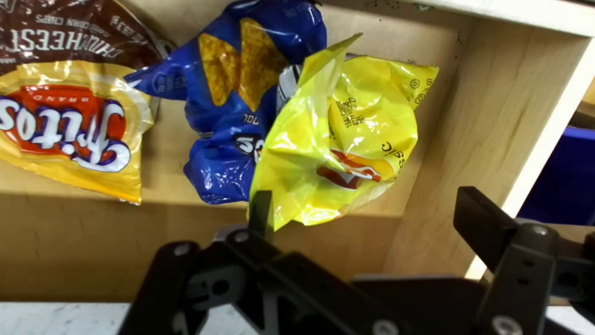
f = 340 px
(1) What's the distance from my viewpoint to the yellow bag at (342,135), in centimetres?
Solution: 17 centimetres
(2) Say how far the yellow bag at (342,135) is from the blue bag at (232,107). [centimetres]
Solution: 6 centimetres
(3) Can you measure the spot at pixel (499,249) to the spot at pixel (464,321), in centimetres?
Solution: 6 centimetres
